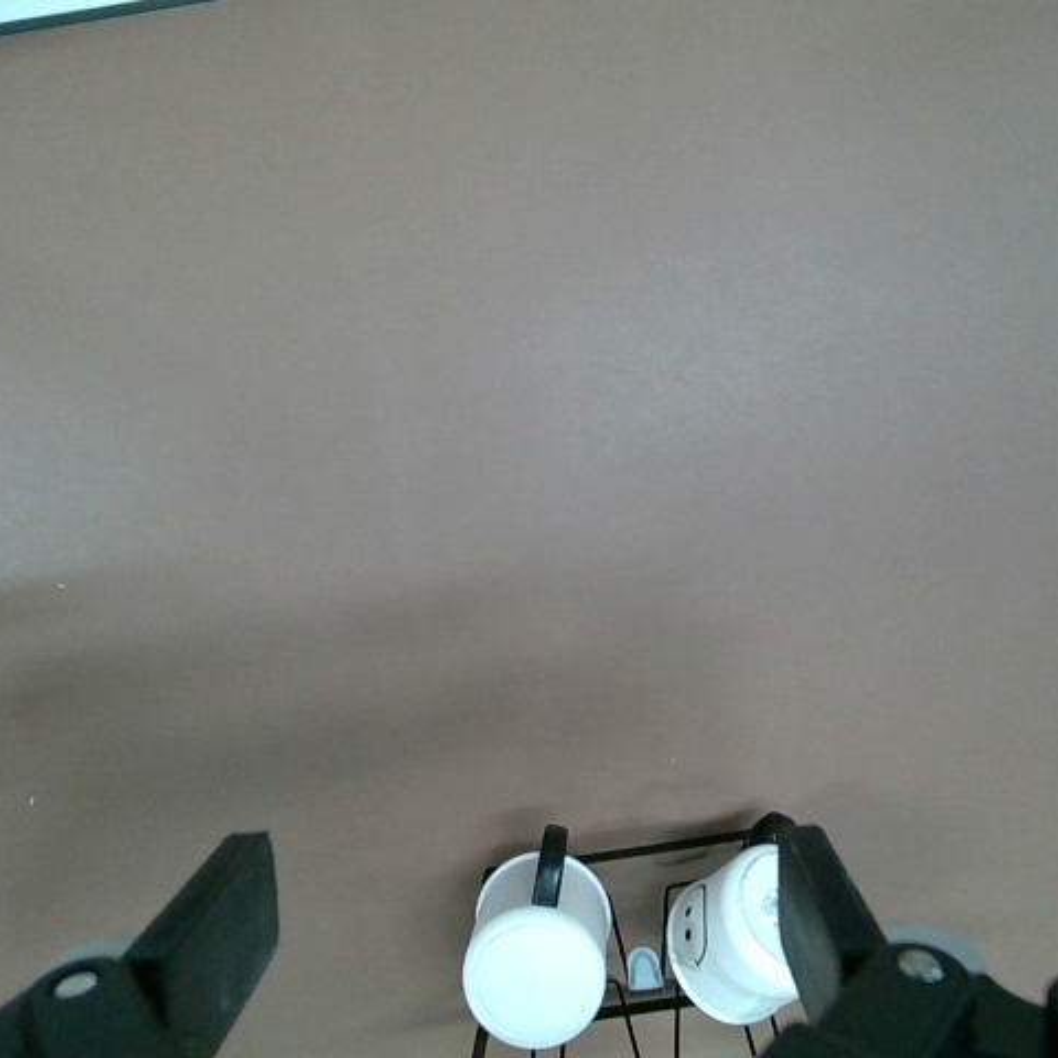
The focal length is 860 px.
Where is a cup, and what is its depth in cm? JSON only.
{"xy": [532, 968], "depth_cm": 50.3}
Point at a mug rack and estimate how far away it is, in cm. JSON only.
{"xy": [620, 1012], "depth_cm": 62.6}
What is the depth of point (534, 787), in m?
0.652
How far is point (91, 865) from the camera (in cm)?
65.9
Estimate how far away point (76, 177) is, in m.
0.609
